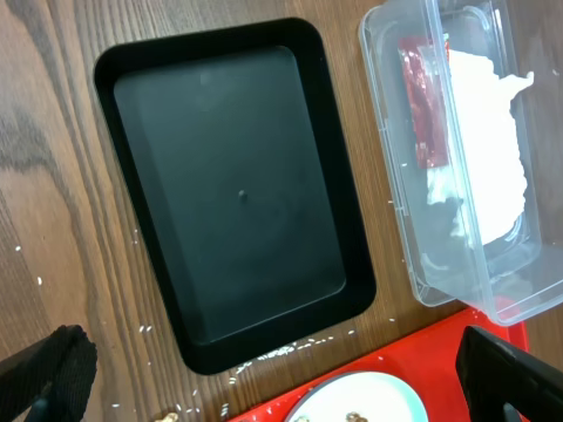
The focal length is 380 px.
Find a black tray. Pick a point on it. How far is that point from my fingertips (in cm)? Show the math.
Where the fingertips would meet: at (272, 346), depth ≈ 9.5 cm
Black tray: at (217, 99), depth ≈ 34.2 cm
Forward = object depth - fingertip depth = 34.2 - 9.5 = 24.7 cm
Right of the fingertips ≈ -5.2 cm
Down from the fingertips ≈ -13.5 cm
Distance = √(forward² + right² + down²) = √(24.7² + (-5.2)² + (-13.5)²) = 28.6 cm
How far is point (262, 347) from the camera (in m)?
0.360
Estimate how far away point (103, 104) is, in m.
0.302
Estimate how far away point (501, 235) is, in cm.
44.1
